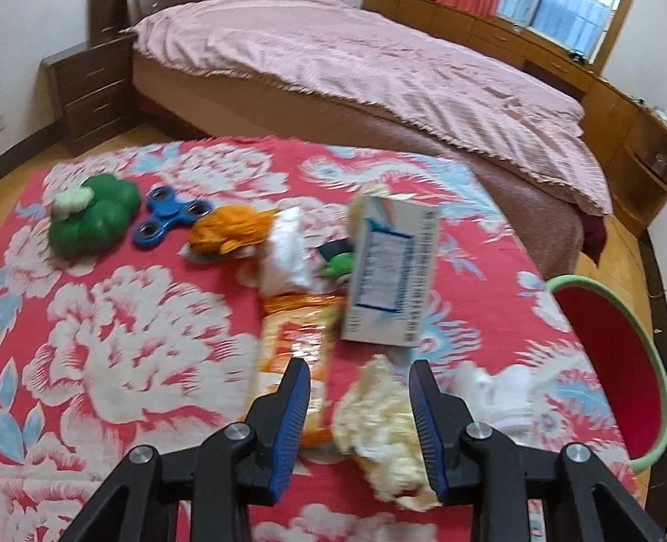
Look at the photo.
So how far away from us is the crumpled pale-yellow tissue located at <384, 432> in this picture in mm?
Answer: 142 millimetres.
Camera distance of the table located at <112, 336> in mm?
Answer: 185 millimetres.
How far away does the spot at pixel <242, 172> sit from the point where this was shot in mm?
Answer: 318 millimetres.
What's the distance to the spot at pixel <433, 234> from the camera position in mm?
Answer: 196 millimetres.
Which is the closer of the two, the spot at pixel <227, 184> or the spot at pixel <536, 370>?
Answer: The spot at pixel <536, 370>.
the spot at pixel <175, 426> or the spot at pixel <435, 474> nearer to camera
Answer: The spot at pixel <435, 474>.
